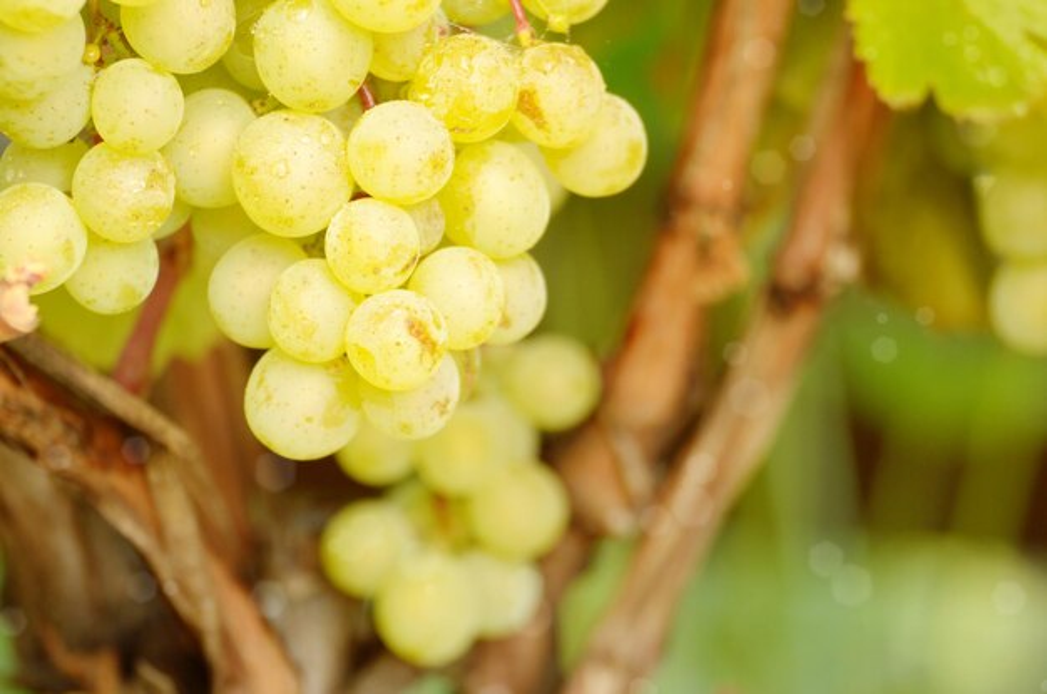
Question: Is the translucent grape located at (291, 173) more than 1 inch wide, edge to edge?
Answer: No

